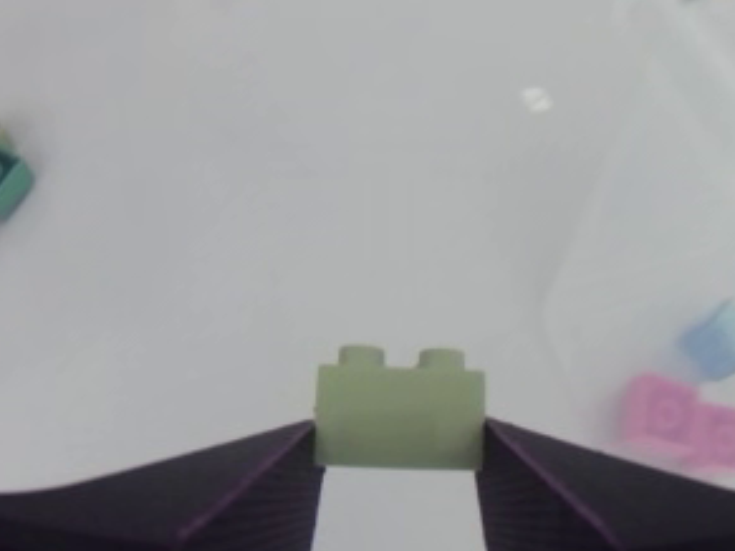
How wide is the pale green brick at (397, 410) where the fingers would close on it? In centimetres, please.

About 1.8 centimetres, judging by the image.

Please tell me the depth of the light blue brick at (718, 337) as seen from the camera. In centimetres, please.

It's 14.6 centimetres away.

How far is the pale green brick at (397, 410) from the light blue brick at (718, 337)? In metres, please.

It's about 0.101 metres.

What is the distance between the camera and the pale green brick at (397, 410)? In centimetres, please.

Approximately 10.0 centimetres.

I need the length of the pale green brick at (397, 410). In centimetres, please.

I make the pale green brick at (397, 410) about 3.0 centimetres.

